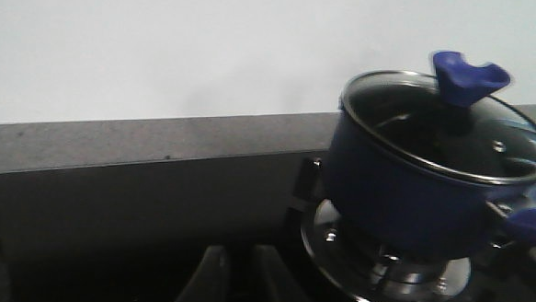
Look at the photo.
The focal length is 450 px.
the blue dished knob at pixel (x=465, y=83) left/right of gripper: Right
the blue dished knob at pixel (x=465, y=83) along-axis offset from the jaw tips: 9 in
